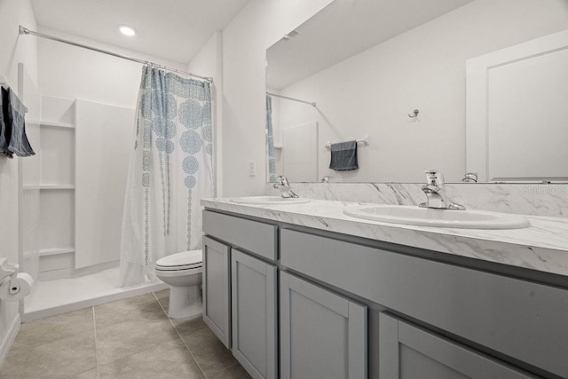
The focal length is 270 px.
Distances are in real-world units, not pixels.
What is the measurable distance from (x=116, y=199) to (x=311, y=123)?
2.31 m

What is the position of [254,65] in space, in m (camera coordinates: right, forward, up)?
(-0.24, 2.17, 1.00)

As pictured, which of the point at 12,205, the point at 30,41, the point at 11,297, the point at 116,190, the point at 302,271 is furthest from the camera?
the point at 116,190

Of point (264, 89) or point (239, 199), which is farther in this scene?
point (264, 89)

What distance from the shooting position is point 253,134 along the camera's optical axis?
2197 mm

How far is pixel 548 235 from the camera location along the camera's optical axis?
1.84ft

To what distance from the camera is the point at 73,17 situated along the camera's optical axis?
2.38 meters

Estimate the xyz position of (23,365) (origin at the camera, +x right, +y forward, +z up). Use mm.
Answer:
(-1390, 1438, -938)

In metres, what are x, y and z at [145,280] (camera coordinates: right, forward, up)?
(-1.28, 2.50, -0.84)

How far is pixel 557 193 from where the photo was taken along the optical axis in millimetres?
849

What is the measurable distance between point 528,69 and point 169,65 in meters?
3.37

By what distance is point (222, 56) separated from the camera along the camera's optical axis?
8.59 feet

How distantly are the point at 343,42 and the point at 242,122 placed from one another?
1105mm

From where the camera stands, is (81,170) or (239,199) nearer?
(239,199)

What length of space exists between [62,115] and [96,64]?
638 millimetres

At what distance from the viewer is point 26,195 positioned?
2.01 m

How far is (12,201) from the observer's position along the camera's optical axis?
1740 millimetres

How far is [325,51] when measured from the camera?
158 centimetres

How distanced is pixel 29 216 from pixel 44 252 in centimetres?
60

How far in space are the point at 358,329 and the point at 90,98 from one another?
3.25m

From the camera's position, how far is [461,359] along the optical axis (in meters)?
0.54

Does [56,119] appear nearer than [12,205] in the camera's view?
No

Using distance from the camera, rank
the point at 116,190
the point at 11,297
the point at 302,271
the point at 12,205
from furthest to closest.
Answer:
the point at 116,190, the point at 12,205, the point at 11,297, the point at 302,271
